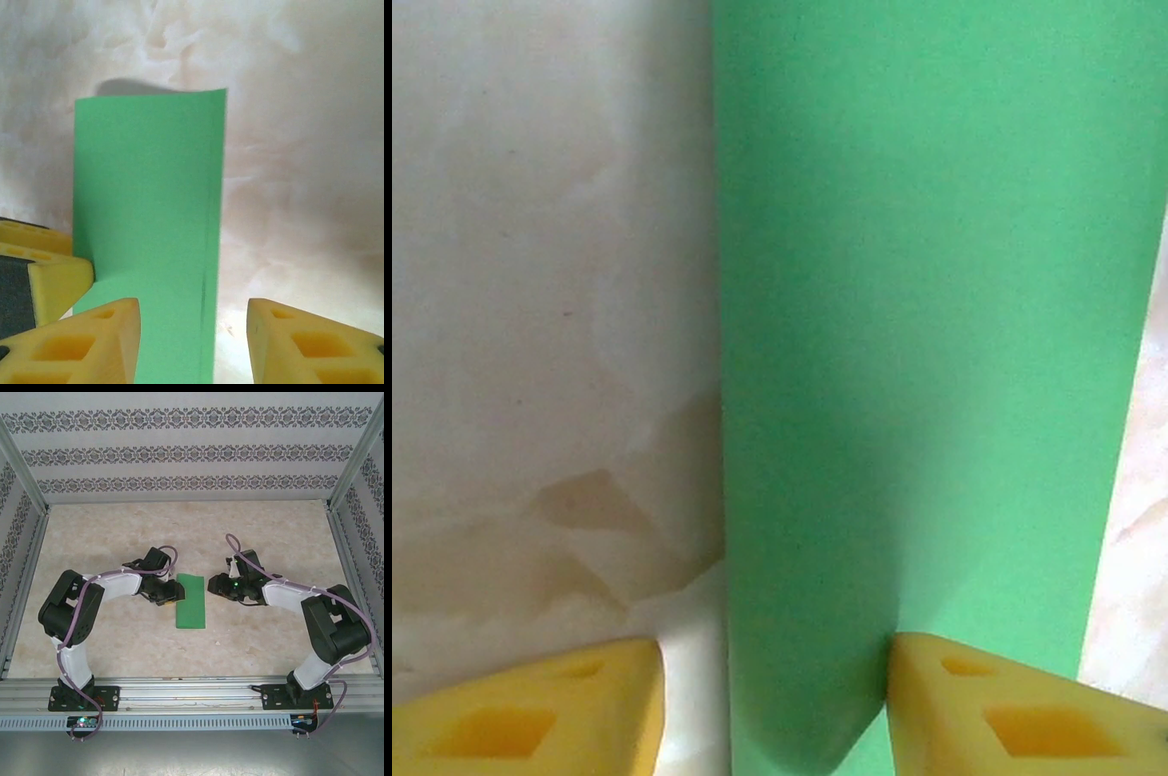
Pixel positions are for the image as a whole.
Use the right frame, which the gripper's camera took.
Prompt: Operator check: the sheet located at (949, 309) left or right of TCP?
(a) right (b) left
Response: (a) right

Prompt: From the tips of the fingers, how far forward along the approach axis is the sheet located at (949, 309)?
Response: 0.020 m

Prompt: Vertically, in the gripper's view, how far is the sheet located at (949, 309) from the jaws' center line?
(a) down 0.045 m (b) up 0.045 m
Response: (b) up 0.045 m

